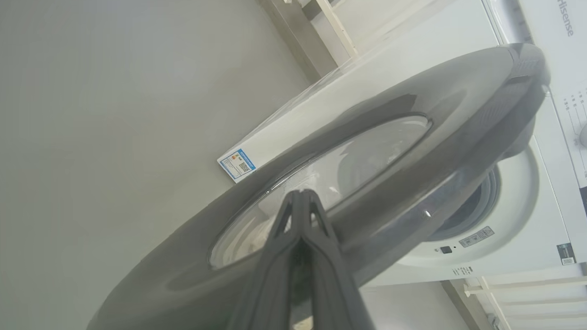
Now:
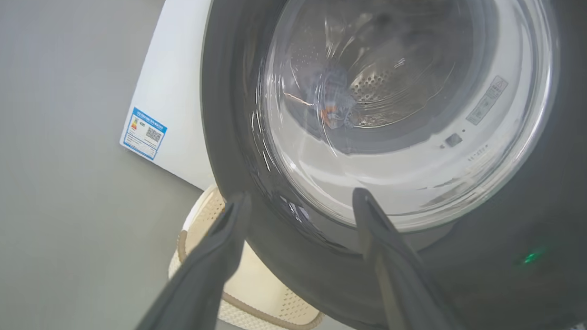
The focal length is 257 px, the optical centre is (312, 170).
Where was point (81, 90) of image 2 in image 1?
[195, 113]
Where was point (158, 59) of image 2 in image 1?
[267, 135]
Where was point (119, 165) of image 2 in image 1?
[209, 180]
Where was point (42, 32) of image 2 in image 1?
[177, 57]
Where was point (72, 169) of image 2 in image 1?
[181, 178]
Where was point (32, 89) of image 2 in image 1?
[166, 108]
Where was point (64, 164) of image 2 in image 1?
[177, 173]
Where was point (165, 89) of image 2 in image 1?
[262, 151]
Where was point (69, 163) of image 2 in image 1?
[180, 173]
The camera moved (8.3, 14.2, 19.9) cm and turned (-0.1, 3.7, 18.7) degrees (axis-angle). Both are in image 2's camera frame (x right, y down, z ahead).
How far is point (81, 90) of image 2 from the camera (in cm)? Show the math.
In image 1: (195, 113)
Lens distortion: too large to triangulate
Depth ≈ 56.6 cm
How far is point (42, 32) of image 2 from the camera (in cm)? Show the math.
In image 1: (177, 57)
Lens distortion: too large to triangulate
Depth ≈ 58.2 cm
